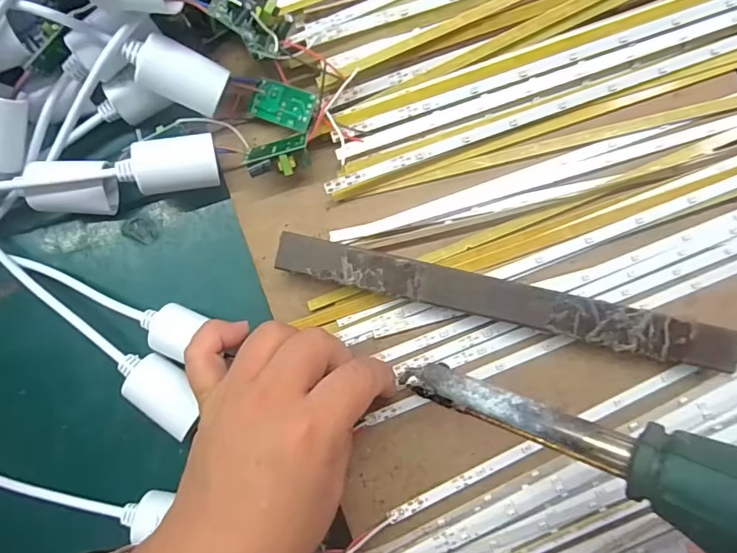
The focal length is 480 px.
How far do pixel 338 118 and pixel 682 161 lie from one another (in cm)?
17.2

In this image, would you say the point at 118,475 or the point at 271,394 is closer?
the point at 271,394

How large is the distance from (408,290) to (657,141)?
0.146m

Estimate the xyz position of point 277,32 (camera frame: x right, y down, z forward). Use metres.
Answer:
(-0.045, -0.119, 0.232)

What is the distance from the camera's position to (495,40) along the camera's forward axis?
0.827 ft

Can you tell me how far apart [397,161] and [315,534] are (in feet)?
0.594

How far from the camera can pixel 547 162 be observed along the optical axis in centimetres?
26.0

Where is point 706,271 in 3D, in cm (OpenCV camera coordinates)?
(16.4, -0.3, 25.3)

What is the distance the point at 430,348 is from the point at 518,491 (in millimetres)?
79

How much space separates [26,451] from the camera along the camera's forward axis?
0.873 ft

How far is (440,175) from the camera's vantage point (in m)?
0.264

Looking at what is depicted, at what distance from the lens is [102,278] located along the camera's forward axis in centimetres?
27.4

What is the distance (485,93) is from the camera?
0.844 feet

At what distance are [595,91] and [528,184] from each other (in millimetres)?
57

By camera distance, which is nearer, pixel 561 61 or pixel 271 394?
pixel 271 394

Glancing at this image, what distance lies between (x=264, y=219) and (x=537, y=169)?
0.485 feet

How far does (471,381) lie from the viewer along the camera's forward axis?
212 millimetres

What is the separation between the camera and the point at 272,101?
25.8cm

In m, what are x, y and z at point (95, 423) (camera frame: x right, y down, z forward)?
(-0.160, 0.086, 0.267)

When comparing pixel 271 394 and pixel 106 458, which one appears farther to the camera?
pixel 106 458

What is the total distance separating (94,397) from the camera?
10.60 inches
